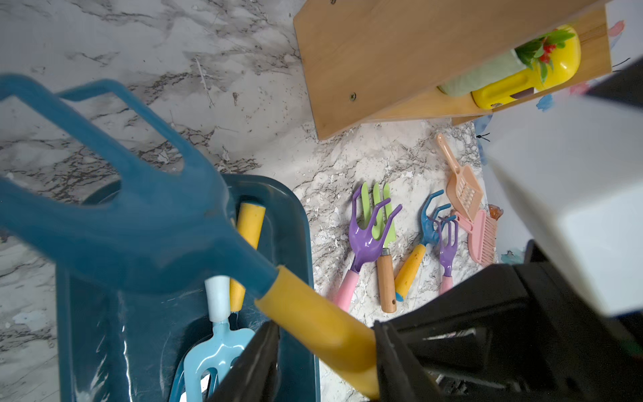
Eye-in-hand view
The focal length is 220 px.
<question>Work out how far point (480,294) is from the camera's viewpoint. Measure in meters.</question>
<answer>0.098</answer>
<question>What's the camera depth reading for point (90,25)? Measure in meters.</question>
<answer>0.188</answer>
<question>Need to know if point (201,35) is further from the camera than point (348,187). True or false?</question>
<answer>false</answer>
